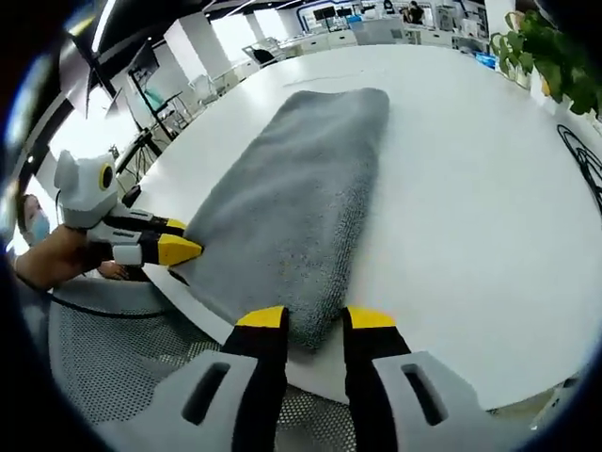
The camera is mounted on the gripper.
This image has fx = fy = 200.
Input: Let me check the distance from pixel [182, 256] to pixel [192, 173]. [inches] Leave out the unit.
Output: 9.2
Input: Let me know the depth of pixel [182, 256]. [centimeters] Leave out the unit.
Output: 17.4
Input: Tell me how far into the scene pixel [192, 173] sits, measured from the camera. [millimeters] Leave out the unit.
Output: 339
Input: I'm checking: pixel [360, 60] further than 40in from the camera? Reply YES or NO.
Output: NO
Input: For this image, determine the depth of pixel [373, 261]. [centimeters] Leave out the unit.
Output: 14.4
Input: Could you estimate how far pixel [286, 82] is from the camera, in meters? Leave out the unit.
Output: 0.512
